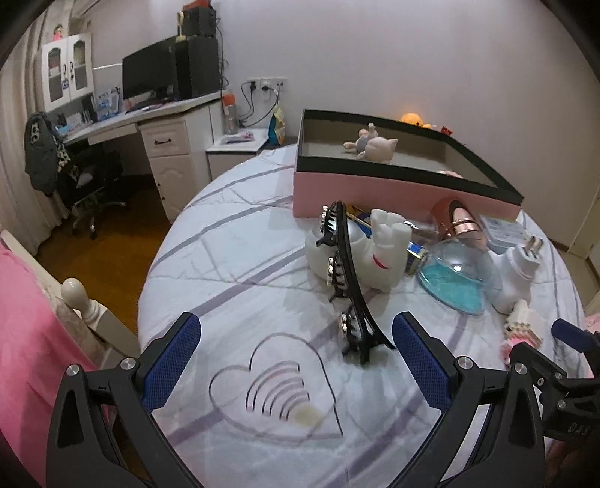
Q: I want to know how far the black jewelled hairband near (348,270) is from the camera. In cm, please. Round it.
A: 12 cm.
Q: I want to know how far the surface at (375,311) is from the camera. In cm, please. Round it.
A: 14 cm.
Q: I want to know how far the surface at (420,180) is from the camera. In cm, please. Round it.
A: 18 cm.
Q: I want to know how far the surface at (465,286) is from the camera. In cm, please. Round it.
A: 15 cm.
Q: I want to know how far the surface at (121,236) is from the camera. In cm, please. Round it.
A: 125 cm.
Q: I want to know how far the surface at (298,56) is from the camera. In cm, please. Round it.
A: 100 cm.
